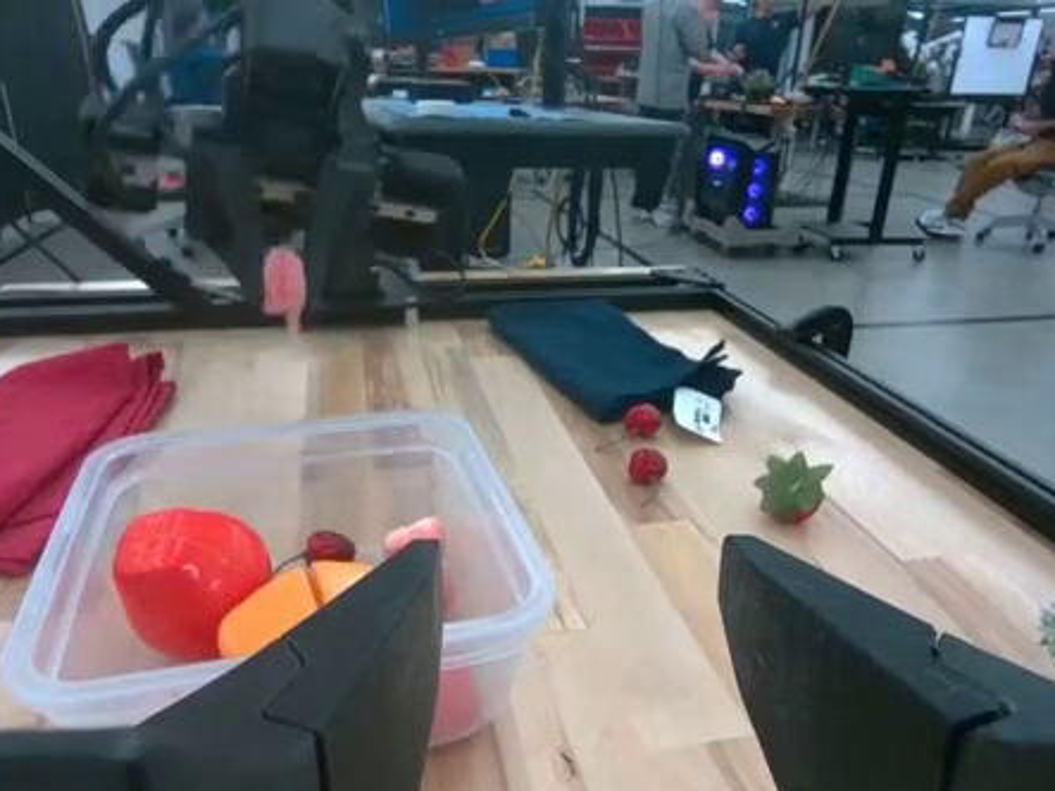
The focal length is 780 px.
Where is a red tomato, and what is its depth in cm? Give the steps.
Pixel: (191, 556)
Edges: (142, 638), (223, 514)
Size in the image = sqrt((223 - 142)**2 + (638 - 514)**2) = 148 px
True size ~ 5.5 cm
Distance = focal length * true size / size in the image = 780 * 5.5 / 148 = 29.0 cm
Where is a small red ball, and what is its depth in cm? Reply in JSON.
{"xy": [646, 463], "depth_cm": 46.1}
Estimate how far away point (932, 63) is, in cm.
384.1
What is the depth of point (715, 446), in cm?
51.2
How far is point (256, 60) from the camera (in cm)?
35.3
